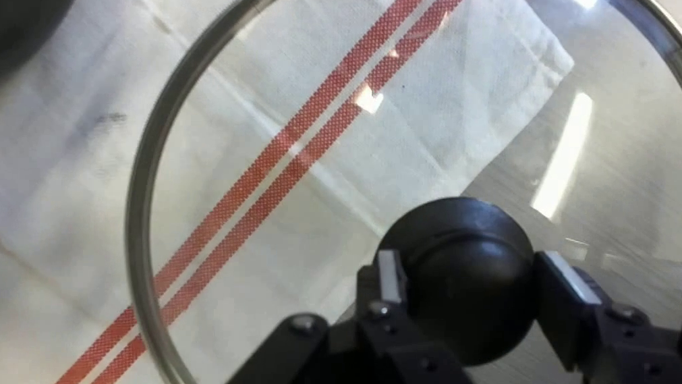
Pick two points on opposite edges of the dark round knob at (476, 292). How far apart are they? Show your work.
True size ≈ 5.5 cm
Edges: (433, 201), (505, 353)
Size in pixels = √((505 − 433)² + (353 − 201)²) = 168 px
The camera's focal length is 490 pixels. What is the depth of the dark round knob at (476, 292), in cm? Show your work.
Depth = focal length × true size ÷ size in pixels = 490 × 5.5 ÷ 168 = 16.0 cm
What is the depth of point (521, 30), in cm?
25.2
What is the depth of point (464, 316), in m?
0.15
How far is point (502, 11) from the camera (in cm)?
25.0
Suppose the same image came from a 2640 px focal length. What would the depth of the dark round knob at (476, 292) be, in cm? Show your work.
Depth = focal length × true size ÷ size in pixels = 2640 × 5.5 ÷ 168 = 86.4 cm
